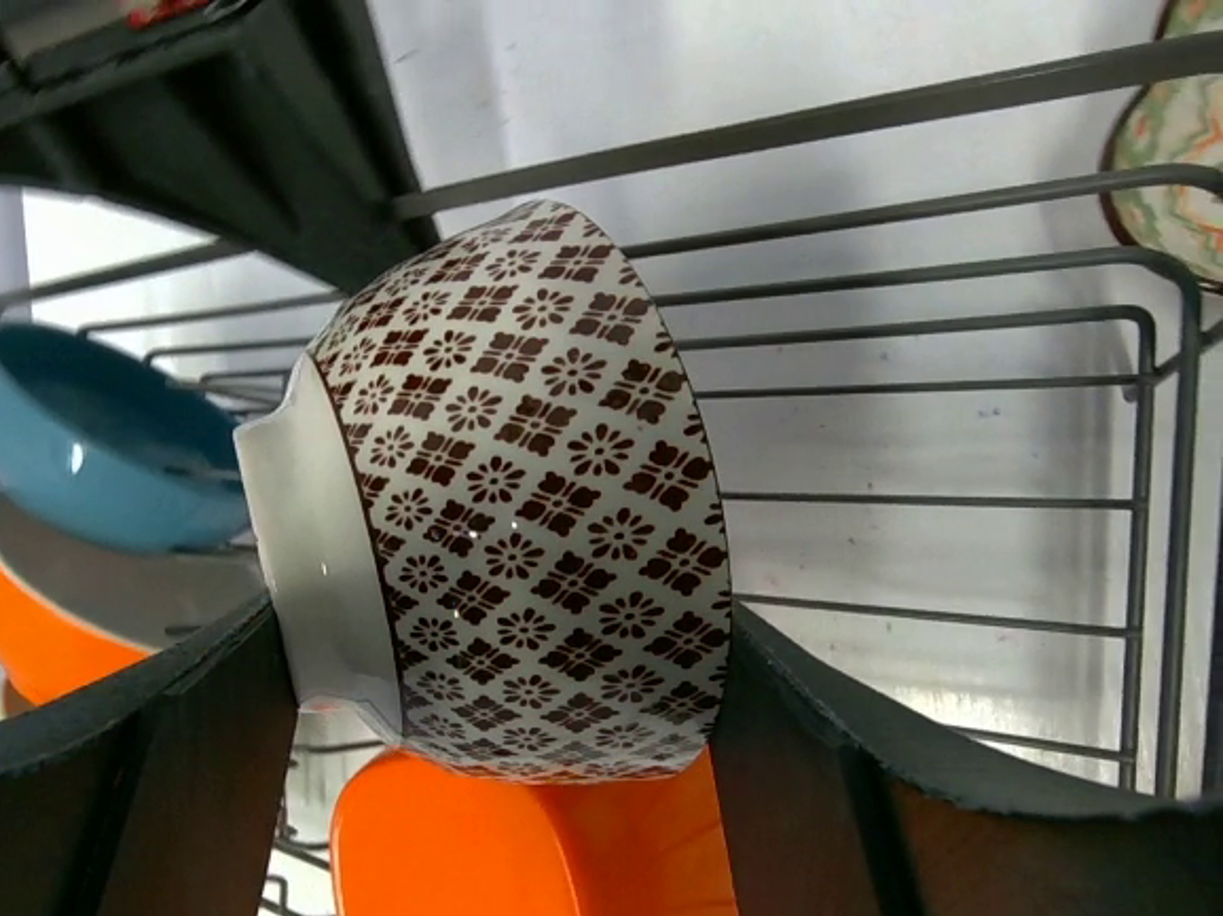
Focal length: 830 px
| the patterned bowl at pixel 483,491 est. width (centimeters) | 6.8 |
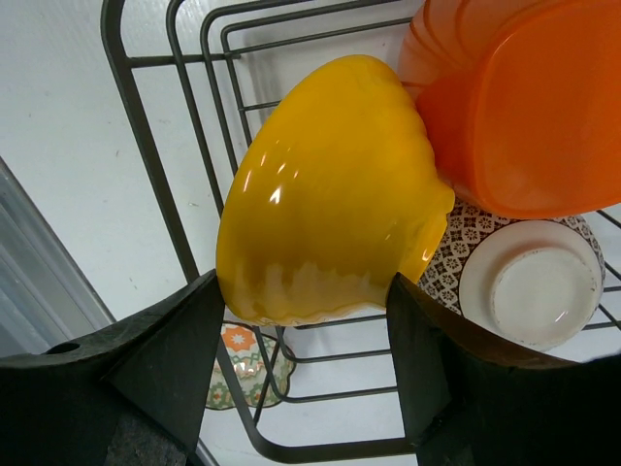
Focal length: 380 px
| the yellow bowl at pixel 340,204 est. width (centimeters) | 8.6 |
